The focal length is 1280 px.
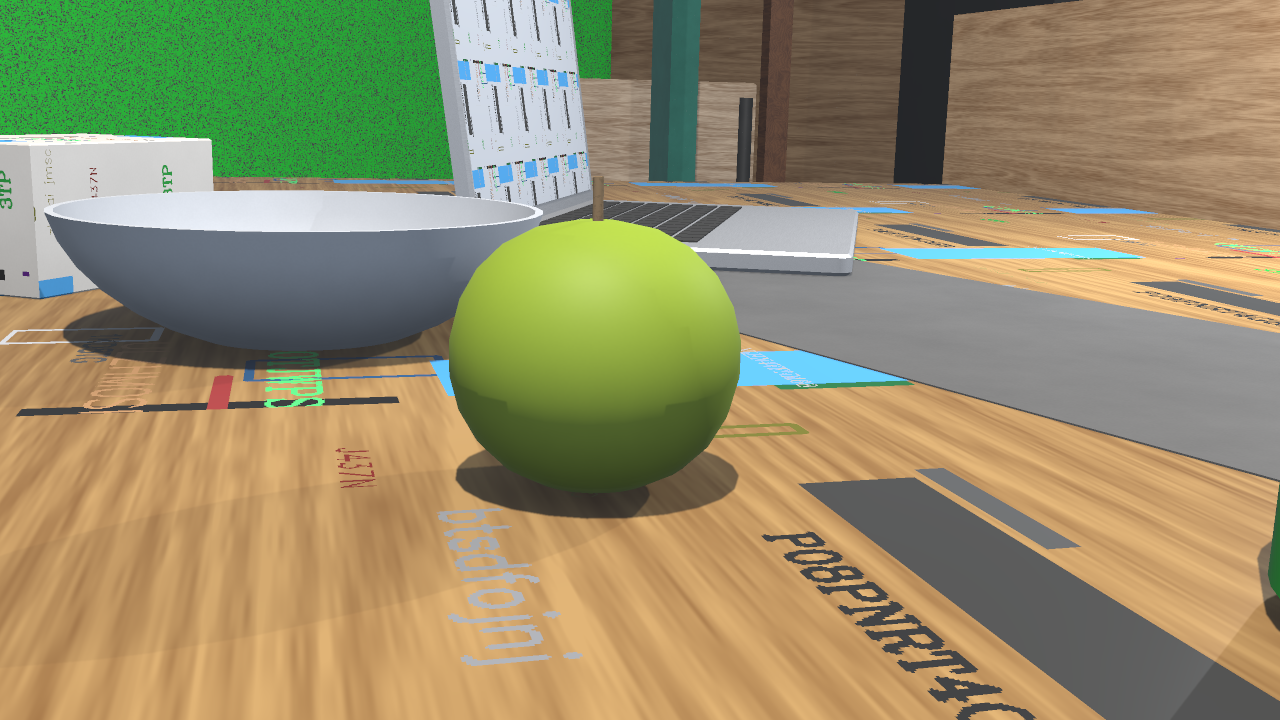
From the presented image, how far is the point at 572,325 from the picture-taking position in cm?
27.0

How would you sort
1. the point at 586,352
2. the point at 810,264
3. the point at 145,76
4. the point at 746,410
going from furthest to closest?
the point at 145,76 → the point at 810,264 → the point at 746,410 → the point at 586,352

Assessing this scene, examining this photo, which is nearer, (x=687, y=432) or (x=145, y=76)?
(x=687, y=432)

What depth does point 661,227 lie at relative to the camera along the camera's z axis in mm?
805

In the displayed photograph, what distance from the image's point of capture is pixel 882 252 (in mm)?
821

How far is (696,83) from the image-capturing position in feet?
7.931

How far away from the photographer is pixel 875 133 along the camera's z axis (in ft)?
10.339

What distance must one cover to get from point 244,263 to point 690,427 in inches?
7.44

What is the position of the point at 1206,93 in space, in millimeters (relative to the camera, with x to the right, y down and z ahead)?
(505, -237, 1145)

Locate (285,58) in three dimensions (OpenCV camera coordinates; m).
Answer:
(-0.803, -0.683, 2.909)

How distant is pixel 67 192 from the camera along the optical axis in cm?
56.3

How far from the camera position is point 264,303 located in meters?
0.418

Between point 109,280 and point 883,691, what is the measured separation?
12.73 inches

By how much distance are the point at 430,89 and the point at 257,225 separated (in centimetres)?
276.3

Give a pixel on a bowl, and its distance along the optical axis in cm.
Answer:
[287,268], 40.8 cm

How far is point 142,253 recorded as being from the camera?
1.343ft

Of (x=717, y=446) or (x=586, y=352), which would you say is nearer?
(x=586, y=352)

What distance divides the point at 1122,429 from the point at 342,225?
345mm
